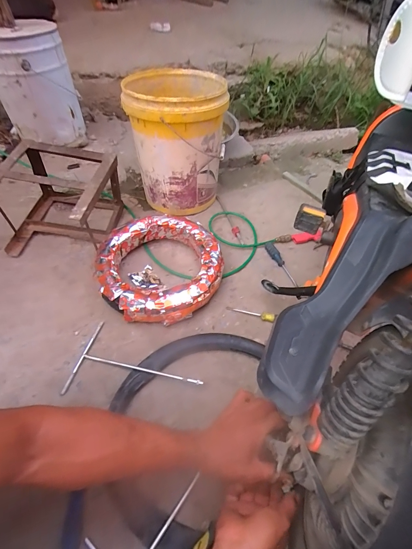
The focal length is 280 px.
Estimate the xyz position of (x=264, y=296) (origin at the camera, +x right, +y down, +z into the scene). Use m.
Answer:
(0.167, 0.063, 0.801)

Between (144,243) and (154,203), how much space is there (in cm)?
19.9

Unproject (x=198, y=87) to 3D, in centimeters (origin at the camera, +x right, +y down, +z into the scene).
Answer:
(-2.7, -63.7, 95.1)

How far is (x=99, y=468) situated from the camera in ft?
1.096

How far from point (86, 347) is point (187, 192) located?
0.578 m

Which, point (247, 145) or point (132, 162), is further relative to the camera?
point (247, 145)

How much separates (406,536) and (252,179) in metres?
1.165

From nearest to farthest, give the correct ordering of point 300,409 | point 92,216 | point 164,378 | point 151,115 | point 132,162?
point 300,409, point 164,378, point 151,115, point 92,216, point 132,162

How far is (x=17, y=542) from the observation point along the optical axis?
0.458m

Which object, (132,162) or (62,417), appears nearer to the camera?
(62,417)

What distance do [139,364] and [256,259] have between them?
47.9 cm

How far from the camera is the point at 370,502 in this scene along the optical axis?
26.6cm

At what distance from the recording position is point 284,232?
3.161 feet

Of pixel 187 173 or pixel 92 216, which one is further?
pixel 92 216

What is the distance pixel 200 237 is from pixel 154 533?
670 millimetres

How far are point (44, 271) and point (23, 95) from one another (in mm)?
758

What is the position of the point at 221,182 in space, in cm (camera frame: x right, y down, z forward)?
(6.5, -39.0, 118.6)

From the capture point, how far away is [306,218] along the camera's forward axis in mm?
651

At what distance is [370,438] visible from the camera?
301 millimetres

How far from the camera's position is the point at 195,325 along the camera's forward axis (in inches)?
29.29

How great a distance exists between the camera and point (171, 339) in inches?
28.03

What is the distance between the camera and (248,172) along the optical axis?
1237mm

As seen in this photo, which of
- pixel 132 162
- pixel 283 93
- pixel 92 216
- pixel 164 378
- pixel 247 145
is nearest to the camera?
pixel 164 378
